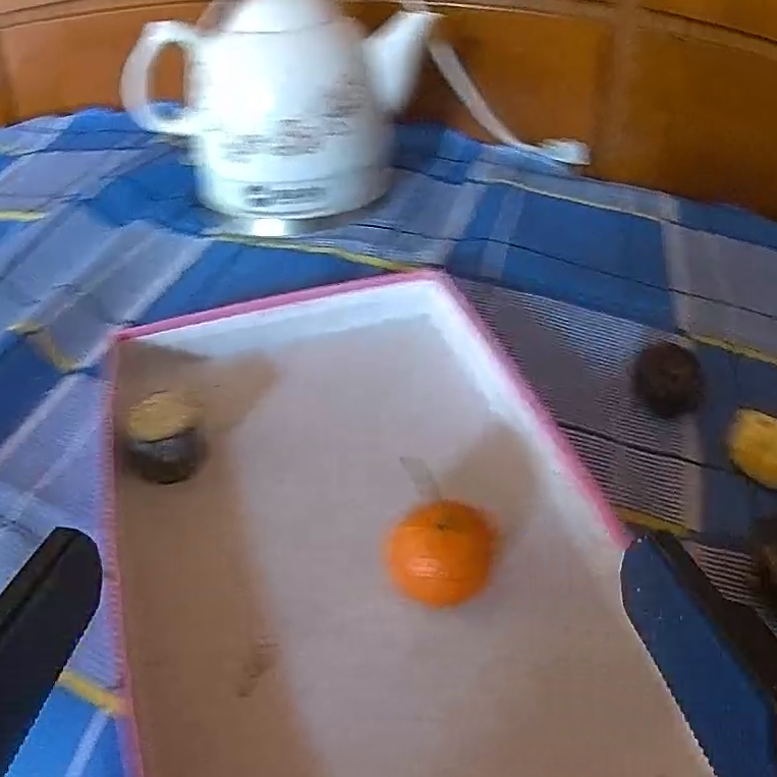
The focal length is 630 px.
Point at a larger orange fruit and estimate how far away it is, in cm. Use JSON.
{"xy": [441, 551], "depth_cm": 21.4}
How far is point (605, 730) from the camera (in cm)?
18.4
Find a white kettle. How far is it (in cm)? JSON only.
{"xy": [293, 100], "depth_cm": 39.7}
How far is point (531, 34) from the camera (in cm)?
49.8
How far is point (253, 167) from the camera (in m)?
0.42
